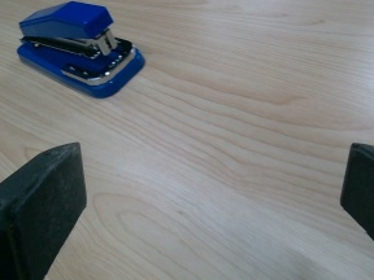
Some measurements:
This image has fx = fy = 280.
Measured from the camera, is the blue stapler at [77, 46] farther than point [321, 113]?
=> yep
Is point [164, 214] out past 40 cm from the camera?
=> nope
